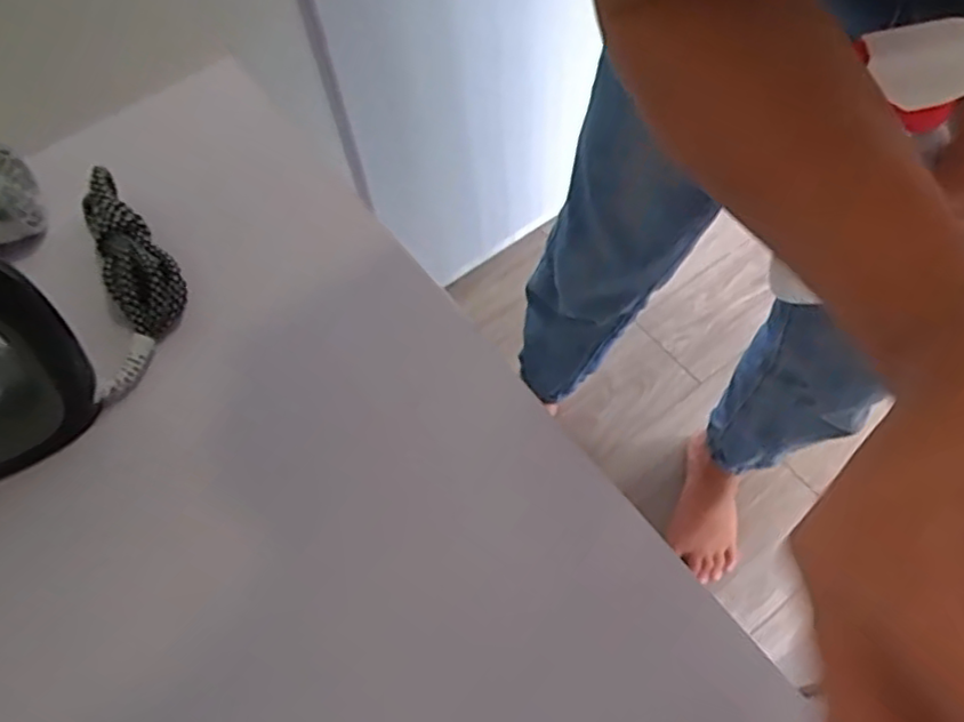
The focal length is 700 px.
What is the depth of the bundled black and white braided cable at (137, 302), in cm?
47.0
